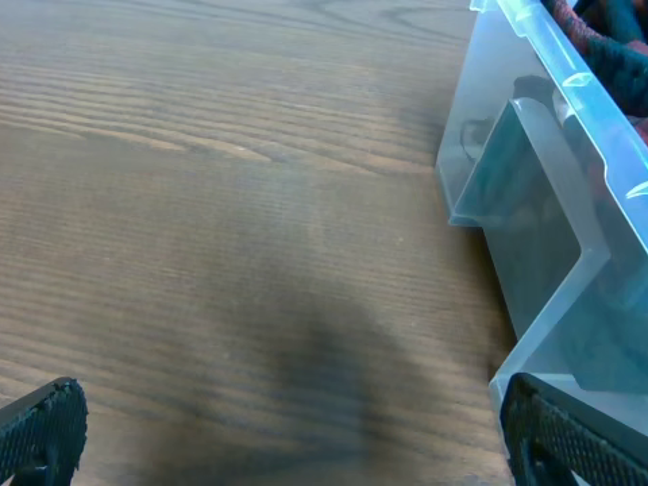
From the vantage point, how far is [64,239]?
0.803 feet

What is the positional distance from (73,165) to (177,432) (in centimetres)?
19.4

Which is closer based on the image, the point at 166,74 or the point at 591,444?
the point at 591,444

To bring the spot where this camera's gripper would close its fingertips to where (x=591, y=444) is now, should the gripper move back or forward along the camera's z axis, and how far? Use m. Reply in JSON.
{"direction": "back", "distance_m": 0.023}

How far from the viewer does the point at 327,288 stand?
0.821ft

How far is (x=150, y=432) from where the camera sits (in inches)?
7.50

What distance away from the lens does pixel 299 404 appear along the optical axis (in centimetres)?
20.8

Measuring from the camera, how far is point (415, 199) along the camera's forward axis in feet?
0.994

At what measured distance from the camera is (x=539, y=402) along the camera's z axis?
8.6cm

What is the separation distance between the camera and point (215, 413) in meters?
0.200

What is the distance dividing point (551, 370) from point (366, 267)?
106mm

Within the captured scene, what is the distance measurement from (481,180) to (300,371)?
147mm

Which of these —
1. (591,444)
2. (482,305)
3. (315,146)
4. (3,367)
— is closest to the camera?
(591,444)

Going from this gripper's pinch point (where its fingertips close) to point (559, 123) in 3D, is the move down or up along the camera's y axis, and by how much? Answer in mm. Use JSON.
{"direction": "up", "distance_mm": 79}

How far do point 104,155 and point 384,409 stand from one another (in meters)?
0.241

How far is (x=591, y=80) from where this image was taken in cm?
15.1

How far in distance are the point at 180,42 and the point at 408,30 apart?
227 millimetres

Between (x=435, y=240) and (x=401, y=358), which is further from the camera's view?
(x=435, y=240)

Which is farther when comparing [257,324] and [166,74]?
[166,74]

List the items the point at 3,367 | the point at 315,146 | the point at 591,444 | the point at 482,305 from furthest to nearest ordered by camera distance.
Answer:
the point at 315,146, the point at 482,305, the point at 3,367, the point at 591,444

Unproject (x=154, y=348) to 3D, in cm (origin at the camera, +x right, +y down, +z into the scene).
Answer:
(-8.6, 5.3, 21.4)

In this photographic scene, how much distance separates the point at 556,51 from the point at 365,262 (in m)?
0.141

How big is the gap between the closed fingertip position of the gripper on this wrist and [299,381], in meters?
0.125

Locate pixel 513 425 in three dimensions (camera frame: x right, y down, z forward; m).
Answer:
(0.040, 0.038, 0.095)

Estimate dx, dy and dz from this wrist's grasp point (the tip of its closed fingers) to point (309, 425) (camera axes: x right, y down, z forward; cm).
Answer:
(0.3, 5.1, 10.9)

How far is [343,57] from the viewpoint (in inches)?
15.92

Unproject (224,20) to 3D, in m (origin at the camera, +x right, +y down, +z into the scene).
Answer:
(-0.098, -0.217, 0.420)
